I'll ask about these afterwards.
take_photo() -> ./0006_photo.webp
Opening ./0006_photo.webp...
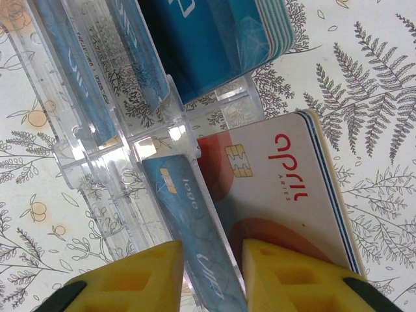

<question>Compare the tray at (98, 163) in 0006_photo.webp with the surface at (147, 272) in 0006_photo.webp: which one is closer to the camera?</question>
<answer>The surface at (147, 272) in 0006_photo.webp</answer>
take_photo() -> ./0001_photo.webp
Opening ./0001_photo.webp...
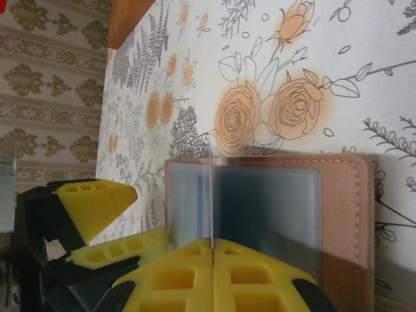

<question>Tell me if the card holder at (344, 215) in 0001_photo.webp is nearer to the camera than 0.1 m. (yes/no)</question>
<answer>Yes</answer>
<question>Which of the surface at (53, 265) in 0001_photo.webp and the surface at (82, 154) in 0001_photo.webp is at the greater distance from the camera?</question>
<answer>The surface at (82, 154) in 0001_photo.webp</answer>
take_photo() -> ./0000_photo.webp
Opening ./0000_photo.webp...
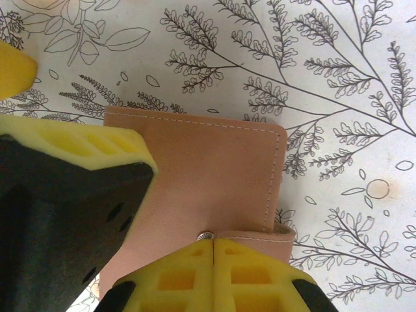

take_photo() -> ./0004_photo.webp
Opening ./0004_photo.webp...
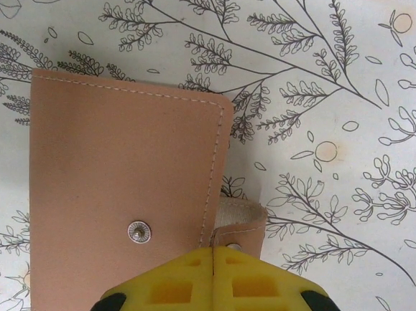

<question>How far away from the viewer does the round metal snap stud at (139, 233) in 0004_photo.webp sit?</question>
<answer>0.101 m</answer>
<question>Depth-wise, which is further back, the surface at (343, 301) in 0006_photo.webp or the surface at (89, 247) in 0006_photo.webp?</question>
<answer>The surface at (89, 247) in 0006_photo.webp</answer>
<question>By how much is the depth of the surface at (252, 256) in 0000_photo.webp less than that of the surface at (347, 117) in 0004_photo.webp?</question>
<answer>0.037 m</answer>
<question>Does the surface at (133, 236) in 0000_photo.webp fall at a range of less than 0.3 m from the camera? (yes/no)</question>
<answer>Yes</answer>
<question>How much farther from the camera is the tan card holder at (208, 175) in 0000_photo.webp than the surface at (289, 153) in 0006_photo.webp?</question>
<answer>0.038 m</answer>
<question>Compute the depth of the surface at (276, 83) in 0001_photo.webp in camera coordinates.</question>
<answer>0.118 m</answer>
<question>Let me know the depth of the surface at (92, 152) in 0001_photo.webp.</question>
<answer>0.637 m</answer>
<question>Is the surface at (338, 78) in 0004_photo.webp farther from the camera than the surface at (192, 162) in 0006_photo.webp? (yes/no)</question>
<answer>Yes</answer>
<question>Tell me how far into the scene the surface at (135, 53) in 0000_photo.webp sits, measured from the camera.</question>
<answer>0.109 m</answer>
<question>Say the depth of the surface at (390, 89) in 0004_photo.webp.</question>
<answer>0.109 m</answer>
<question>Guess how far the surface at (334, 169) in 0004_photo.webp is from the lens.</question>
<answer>0.117 m</answer>
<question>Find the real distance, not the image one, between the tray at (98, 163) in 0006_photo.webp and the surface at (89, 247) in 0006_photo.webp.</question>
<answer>0.060 m</answer>
